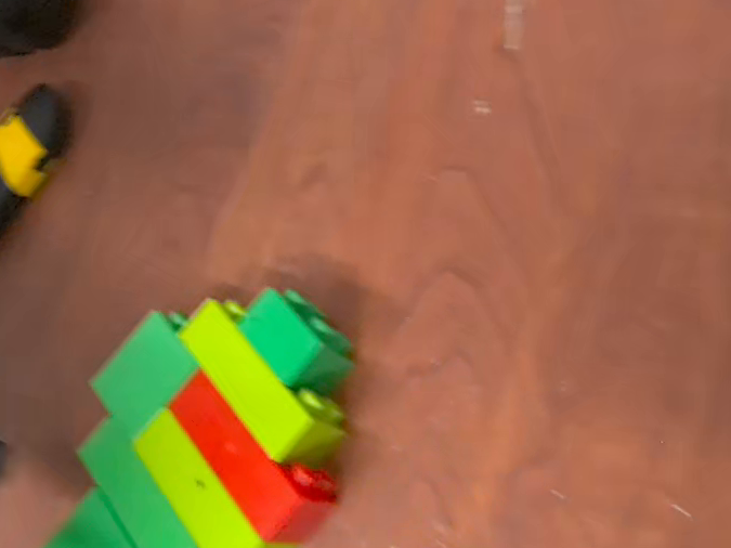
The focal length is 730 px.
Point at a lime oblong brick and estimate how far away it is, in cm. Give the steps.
Position in the image: (296, 421)
Edges: (191, 318), (328, 456)
Size in the image = √((328 − 191)² + (456 − 318)²) = 194 px
True size ≈ 7.0 cm
Depth = focal length × true size ÷ size in the image = 730 × 7.0 ÷ 194 = 26.3 cm
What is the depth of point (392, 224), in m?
0.289
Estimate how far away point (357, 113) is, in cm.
30.8
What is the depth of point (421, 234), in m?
0.284
